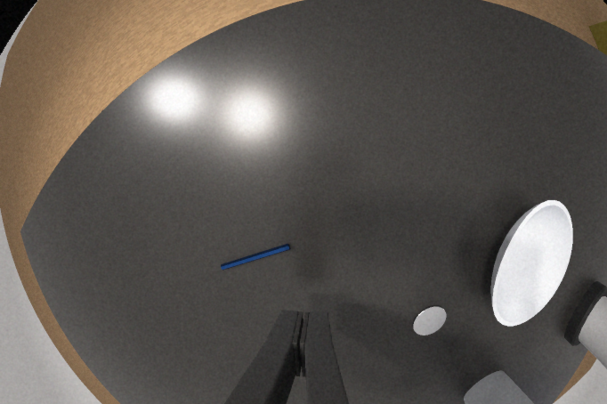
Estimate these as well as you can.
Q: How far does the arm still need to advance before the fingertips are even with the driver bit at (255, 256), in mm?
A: 26
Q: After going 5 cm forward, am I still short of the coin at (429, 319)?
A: no
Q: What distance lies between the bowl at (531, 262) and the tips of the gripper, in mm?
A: 161
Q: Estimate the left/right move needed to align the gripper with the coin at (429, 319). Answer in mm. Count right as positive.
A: +75
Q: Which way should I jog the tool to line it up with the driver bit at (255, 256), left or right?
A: left
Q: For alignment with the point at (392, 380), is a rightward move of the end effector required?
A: yes
